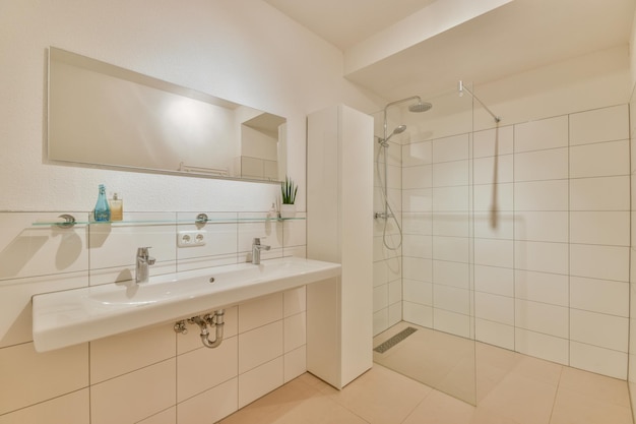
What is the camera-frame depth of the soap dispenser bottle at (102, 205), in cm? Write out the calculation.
Opposite edges: (101, 184), (101, 222)
Actual size across the line of sight ~ 15.9 cm
Apparent size = 222 - 184 = 38 px
Focal length ~ 280 px
Distance from the camera = focal length * actual size / apparent size = 280 * 15.9 / 38 = 117.2 cm
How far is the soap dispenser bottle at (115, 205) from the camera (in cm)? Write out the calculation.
Opposite edges: (115, 192), (117, 221)
Actual size across the line of sight ~ 12.5 cm
Apparent size = sqrt((117 - 115)**2 + (221 - 192)**2) = 29 px
Distance from the camera = focal length * actual size / apparent size = 280 * 12.5 / 29 = 120.7 cm
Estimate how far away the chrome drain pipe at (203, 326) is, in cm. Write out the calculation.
Opposite edges: (174, 329), (224, 316)
Actual size across the line of sight ~ 25.9 cm
Apparent size = sqrt((224 - 174)**2 + (329 - 316)**2) = 52 px
Distance from the camera = focal length * actual size / apparent size = 280 * 25.9 / 52 = 139.5 cm
